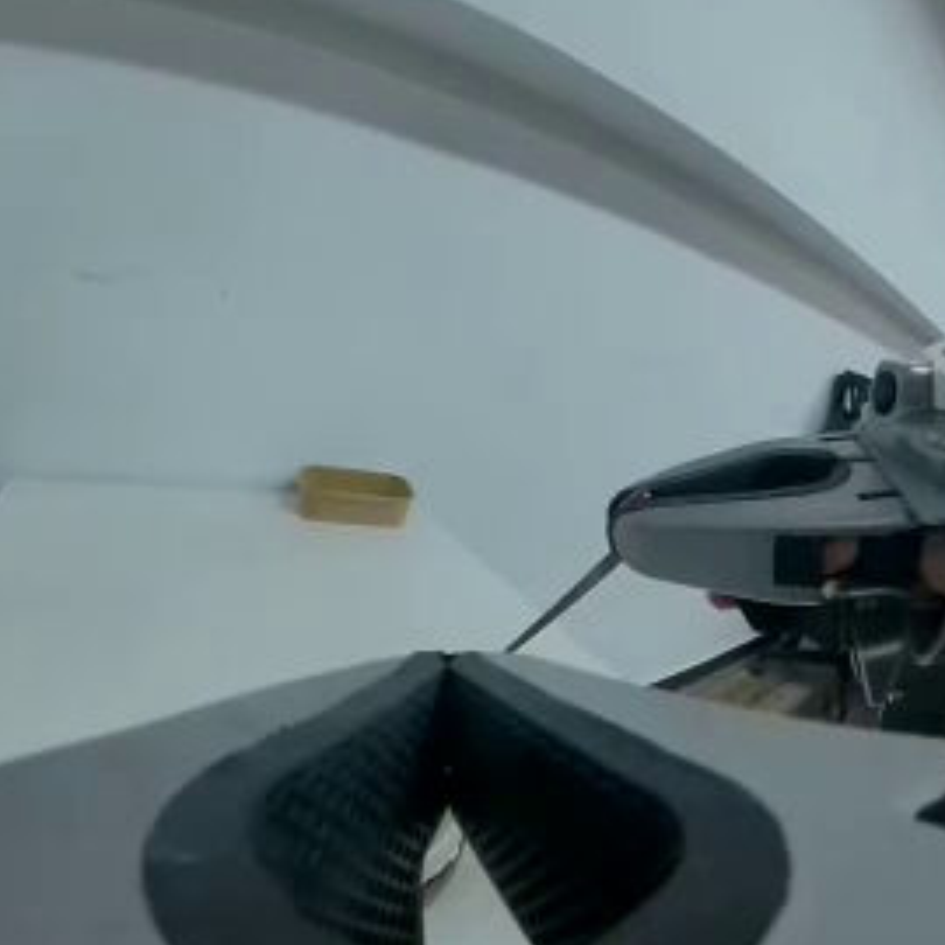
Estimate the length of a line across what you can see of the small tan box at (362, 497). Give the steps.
Physical size ≈ 16.5 cm
Endpoints: (297, 492), (412, 502)
Size in pixels = √((412 - 297)² + (502 - 492)²) = 115 px
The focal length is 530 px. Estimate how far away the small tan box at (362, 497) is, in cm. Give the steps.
Depth = focal length × physical size / size in pixels = 530 × 16.5 / 115 = 76.0 cm
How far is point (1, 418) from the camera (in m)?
0.599
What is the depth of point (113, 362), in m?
0.661
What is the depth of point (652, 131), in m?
0.908
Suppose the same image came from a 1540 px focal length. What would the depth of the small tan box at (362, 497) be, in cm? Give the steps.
Depth = focal length × physical size / size in pixels = 1540 × 16.5 / 115 = 221.0 cm
